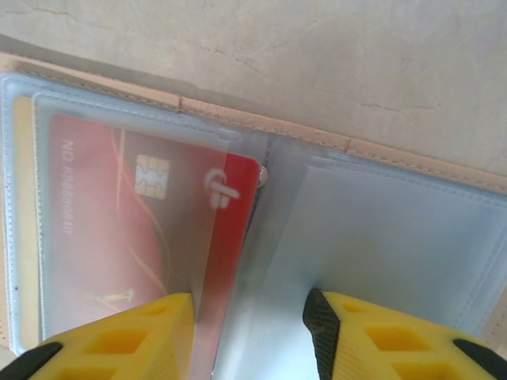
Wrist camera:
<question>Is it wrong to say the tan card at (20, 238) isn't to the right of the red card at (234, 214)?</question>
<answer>no</answer>
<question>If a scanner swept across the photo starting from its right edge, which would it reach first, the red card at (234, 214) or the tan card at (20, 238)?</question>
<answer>the red card</answer>
